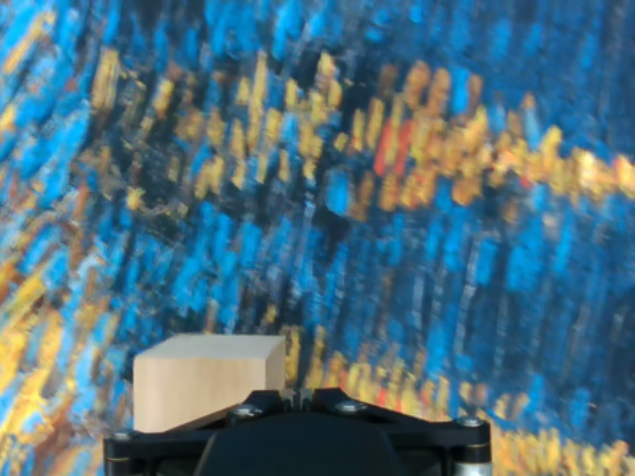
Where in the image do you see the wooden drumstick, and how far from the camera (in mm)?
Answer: I can't find the wooden drumstick in this picture.
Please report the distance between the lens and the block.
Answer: 257 millimeters
